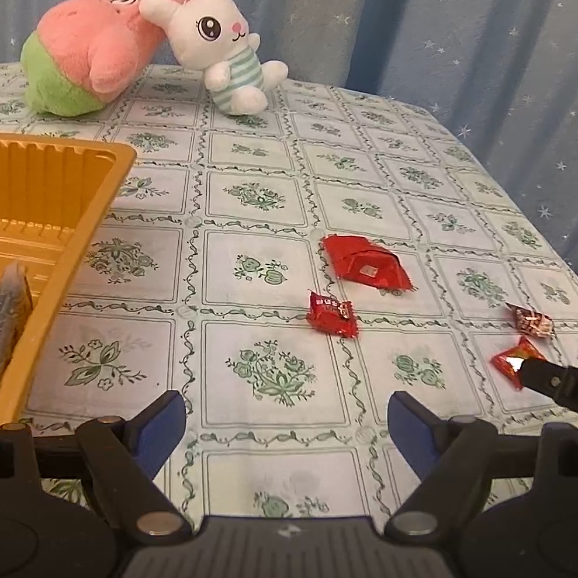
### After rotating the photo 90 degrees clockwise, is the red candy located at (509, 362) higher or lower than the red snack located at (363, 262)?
Lower.

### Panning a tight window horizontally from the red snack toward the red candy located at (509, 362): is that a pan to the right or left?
Right.

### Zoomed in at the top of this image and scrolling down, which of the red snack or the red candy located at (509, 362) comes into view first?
The red snack.

